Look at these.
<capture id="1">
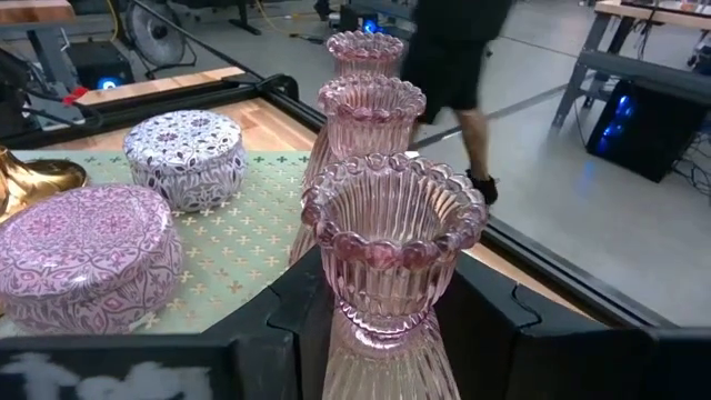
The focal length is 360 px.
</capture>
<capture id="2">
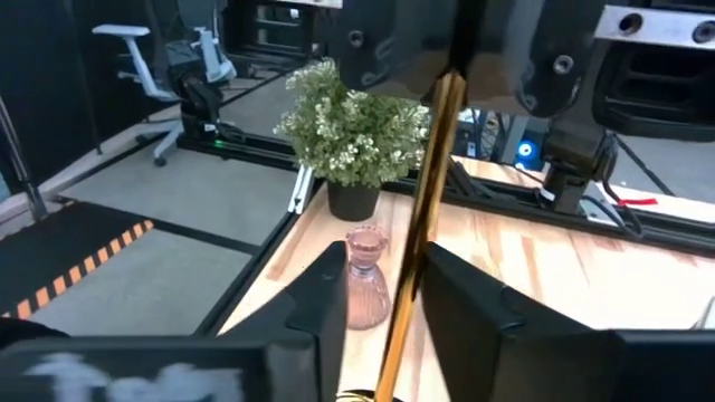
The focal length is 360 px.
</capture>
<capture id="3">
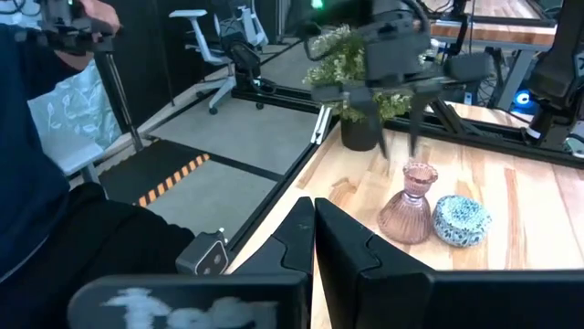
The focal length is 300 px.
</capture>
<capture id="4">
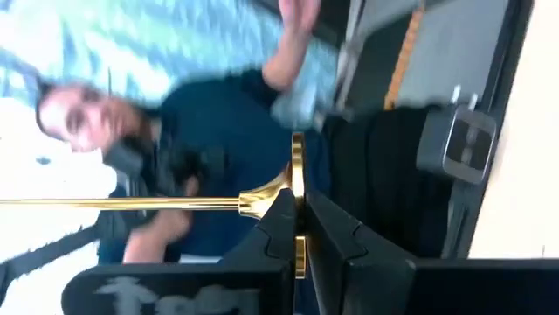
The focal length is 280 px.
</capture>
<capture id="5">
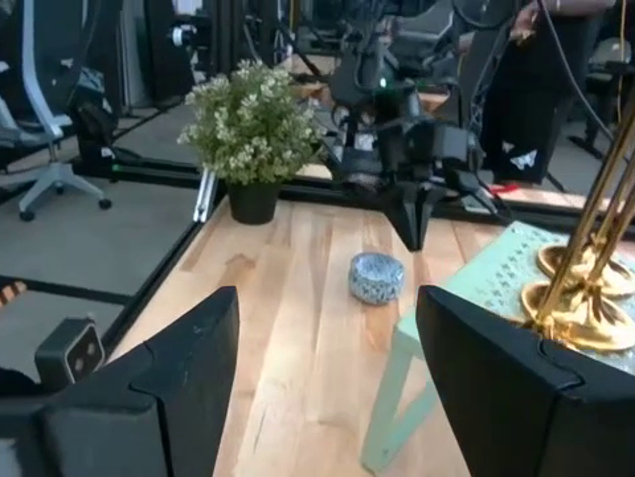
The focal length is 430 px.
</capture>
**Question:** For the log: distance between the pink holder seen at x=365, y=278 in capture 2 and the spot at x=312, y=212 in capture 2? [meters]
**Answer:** approx. 0.18 m

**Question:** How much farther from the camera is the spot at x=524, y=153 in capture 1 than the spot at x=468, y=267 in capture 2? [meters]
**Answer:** 2.40 m

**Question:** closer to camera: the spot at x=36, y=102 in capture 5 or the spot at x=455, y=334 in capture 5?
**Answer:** the spot at x=455, y=334 in capture 5

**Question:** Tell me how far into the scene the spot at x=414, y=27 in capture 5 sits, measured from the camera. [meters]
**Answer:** approx. 0.48 m

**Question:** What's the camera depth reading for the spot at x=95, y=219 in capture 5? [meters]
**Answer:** approx. 2.28 m

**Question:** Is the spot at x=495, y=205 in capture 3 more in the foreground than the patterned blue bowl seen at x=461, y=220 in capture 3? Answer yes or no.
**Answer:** no

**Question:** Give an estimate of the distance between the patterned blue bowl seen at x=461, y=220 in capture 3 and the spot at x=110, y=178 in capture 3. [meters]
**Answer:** approx. 1.96 m

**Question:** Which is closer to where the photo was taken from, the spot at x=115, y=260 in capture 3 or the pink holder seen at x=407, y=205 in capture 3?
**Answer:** the pink holder seen at x=407, y=205 in capture 3

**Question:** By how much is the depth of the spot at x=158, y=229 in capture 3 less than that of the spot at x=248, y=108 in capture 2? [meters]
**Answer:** 2.44 m

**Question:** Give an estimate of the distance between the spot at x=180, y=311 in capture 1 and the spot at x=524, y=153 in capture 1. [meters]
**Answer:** approx. 2.67 m

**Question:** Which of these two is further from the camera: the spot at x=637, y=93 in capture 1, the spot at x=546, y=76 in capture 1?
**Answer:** the spot at x=546, y=76 in capture 1

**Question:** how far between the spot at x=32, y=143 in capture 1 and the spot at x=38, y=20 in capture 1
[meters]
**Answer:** approx. 1.07 m

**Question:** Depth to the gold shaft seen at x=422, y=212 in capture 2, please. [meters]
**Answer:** approx. 0.10 m

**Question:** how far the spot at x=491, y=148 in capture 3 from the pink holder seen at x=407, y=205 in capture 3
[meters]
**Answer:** approx. 0.27 m

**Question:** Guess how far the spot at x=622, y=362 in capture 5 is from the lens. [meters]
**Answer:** approx. 0.25 m

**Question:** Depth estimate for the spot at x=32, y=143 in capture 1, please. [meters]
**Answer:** approx. 0.48 m

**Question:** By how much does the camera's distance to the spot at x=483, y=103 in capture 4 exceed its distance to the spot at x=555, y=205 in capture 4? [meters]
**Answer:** approx. 0.06 m

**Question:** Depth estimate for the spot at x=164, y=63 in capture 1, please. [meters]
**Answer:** approx. 2.96 m

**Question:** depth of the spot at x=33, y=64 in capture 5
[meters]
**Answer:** approx. 1.90 m

